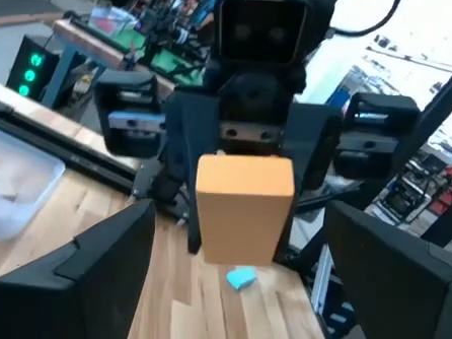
Prompt: How far off is the orange block @ (x=244, y=183) from whoever took this picture (inches)? A rough figure will do. Tell me briefly.
Response: The orange block @ (x=244, y=183) sits 4 inches from the camera.

Prompt: Quick one: is the orange block @ (x=244, y=183) under 3 inches wide?
Response: yes

